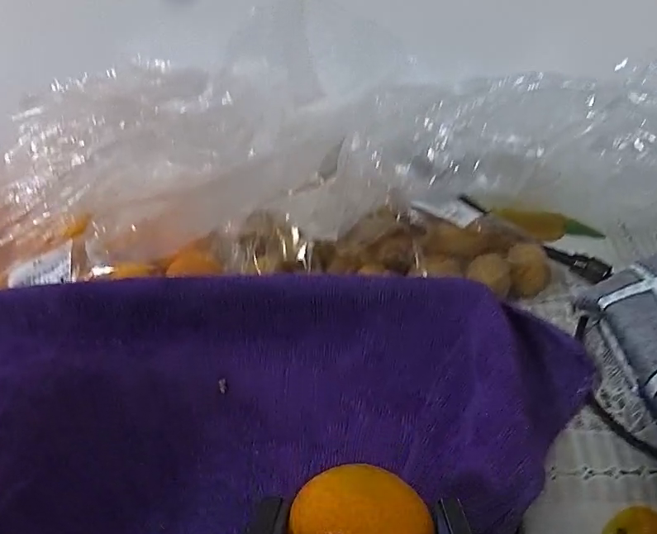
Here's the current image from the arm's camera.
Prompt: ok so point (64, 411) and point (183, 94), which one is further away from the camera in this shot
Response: point (183, 94)

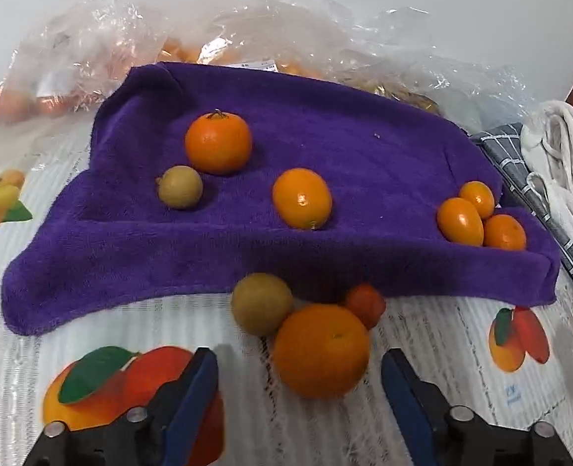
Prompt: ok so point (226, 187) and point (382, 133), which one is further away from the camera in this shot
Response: point (382, 133)

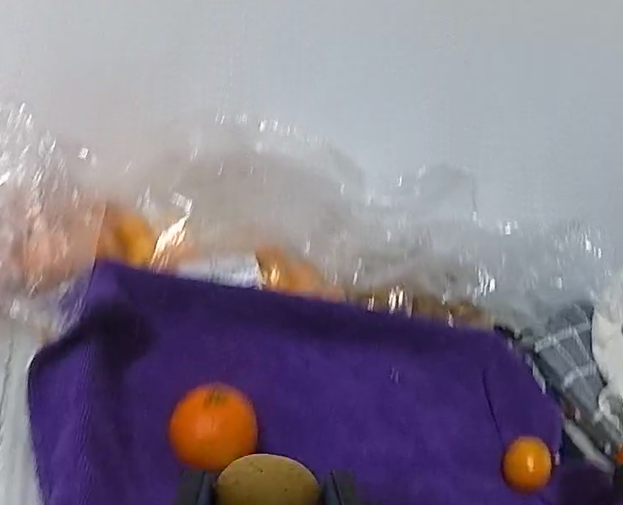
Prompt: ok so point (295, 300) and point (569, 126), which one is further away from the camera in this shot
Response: point (569, 126)

